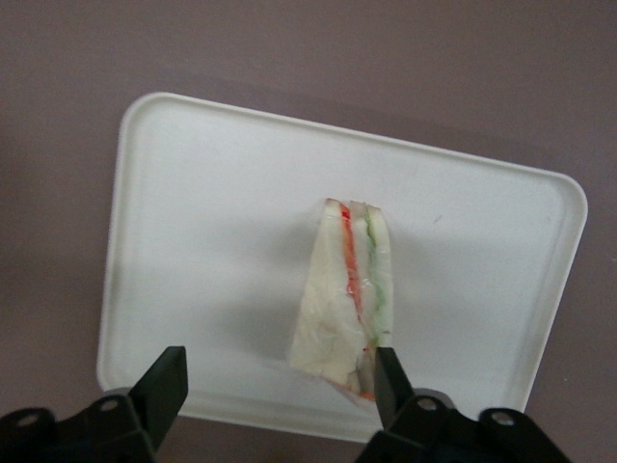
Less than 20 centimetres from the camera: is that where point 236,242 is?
no
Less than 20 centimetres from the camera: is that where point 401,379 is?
yes
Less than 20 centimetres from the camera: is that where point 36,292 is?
no
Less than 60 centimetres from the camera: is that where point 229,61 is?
yes
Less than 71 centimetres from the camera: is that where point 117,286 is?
yes
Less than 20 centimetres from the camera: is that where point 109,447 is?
yes
